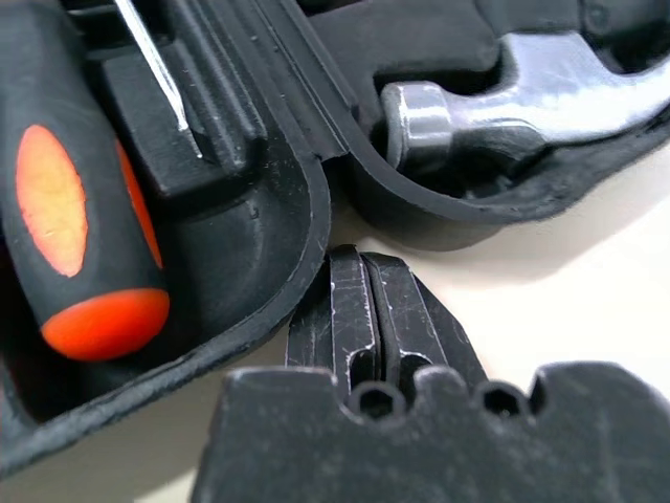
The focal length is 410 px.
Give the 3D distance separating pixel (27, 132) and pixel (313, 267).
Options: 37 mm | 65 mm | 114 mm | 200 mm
65 mm
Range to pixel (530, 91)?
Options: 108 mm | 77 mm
108 mm
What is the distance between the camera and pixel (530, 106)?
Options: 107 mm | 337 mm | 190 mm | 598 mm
107 mm
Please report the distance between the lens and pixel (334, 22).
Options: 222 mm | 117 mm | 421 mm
117 mm
